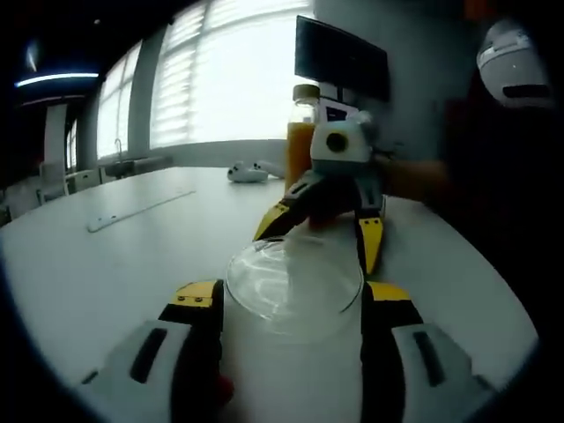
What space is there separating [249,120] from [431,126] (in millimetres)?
1307

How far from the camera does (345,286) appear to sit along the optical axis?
140 mm

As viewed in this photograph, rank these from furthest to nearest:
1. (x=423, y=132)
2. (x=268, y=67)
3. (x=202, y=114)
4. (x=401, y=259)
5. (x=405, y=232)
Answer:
(x=202, y=114), (x=268, y=67), (x=423, y=132), (x=405, y=232), (x=401, y=259)

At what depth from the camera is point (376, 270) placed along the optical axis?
0.169 meters

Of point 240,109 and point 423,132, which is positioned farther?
point 240,109

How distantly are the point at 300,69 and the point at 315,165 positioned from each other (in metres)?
0.703

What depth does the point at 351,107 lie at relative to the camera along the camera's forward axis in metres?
0.956

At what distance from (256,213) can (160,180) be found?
0.509 meters

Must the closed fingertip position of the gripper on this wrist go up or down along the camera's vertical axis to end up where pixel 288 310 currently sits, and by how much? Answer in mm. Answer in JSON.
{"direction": "down", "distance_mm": 24}

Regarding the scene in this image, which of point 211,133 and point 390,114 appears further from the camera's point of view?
point 211,133

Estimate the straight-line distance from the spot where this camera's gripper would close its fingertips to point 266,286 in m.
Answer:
0.023

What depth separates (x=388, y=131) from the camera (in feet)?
3.299

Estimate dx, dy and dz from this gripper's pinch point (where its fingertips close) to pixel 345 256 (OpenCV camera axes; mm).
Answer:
(60, 1, 50)

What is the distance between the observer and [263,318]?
11.1 cm

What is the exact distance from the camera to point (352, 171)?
206mm

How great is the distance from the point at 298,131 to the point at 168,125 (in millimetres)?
1852

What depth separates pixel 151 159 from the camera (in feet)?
4.366

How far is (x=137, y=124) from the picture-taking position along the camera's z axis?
5.313ft

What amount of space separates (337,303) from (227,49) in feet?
6.017

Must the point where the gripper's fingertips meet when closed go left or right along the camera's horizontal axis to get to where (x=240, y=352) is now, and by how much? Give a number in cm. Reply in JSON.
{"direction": "left", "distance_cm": 2.6}

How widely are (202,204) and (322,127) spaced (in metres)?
0.271

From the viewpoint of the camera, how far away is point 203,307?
0.253 ft

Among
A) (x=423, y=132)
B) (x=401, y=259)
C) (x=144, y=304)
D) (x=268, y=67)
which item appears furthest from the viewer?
(x=268, y=67)

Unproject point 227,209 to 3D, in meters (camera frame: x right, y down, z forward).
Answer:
(-0.107, 0.007, 0.325)

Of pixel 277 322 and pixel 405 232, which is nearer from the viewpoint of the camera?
pixel 277 322

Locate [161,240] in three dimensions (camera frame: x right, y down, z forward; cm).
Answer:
(-16.8, 4.7, 20.5)

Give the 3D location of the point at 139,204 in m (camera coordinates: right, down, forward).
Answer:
(-0.331, -0.001, 0.322)
